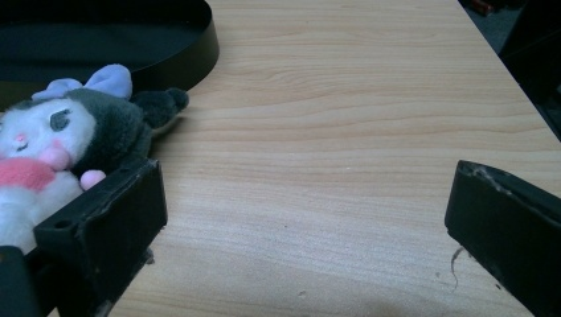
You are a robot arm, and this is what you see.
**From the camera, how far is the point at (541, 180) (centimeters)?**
14.6

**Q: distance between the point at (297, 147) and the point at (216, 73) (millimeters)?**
105

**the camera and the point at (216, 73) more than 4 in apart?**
Yes

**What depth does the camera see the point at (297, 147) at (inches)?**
6.7

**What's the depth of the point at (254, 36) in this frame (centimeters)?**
26.8

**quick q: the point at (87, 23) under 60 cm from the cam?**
Yes

